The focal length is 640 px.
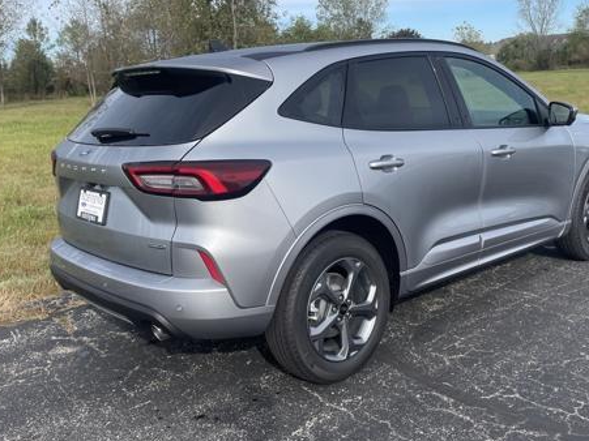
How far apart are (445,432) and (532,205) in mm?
2089

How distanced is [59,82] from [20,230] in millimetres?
53085

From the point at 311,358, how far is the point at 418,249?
90 centimetres

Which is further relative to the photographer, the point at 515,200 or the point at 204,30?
the point at 204,30

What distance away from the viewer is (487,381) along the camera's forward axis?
327 cm

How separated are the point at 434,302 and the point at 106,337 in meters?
2.14

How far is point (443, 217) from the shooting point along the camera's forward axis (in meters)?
3.68

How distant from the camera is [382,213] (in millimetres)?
3270

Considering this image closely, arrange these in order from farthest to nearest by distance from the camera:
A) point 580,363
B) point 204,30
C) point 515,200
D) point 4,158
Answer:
1. point 204,30
2. point 4,158
3. point 515,200
4. point 580,363

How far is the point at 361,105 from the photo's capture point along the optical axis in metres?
3.35

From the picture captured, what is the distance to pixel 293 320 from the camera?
300cm

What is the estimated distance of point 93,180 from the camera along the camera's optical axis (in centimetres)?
309

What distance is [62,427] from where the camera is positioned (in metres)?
2.92

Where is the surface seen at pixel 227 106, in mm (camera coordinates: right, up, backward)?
(-308, 528, -2903)

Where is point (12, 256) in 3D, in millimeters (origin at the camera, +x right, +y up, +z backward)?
(-2466, -313, -5505)

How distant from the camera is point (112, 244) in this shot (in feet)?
9.98

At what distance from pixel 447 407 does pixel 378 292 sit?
26.0 inches

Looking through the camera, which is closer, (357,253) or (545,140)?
(357,253)

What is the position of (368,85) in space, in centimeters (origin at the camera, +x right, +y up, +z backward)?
(40, 74, -343)

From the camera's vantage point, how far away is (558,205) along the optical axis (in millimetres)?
4642

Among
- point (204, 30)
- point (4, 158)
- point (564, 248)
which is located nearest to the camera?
point (564, 248)

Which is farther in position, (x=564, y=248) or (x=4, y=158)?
(x=4, y=158)

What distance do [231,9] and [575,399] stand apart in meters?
29.1
